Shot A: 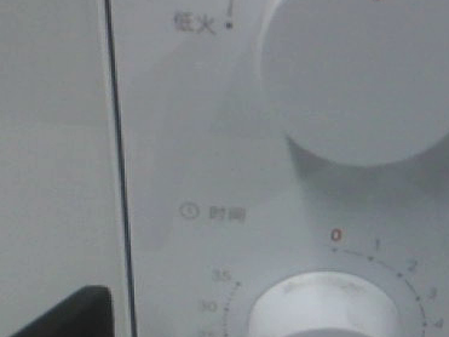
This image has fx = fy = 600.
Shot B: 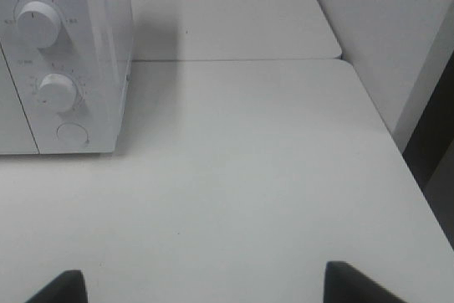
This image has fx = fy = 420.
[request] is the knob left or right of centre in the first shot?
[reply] right
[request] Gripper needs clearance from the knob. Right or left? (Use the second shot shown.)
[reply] right
